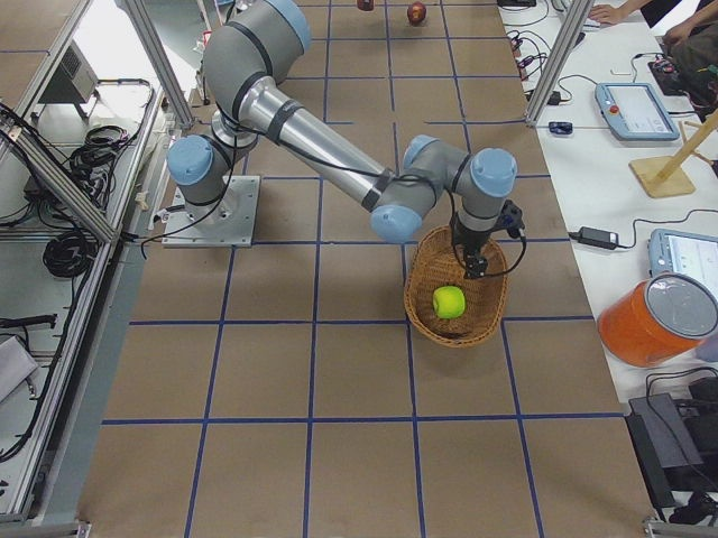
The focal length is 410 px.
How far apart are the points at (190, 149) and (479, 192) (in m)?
0.73
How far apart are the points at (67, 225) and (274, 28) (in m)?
1.75
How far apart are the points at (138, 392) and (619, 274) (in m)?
1.35
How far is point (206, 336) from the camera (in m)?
1.05
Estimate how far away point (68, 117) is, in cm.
238.9
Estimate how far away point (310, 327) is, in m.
1.06
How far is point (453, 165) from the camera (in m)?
0.72
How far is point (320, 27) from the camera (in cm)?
170.5
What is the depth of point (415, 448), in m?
0.91
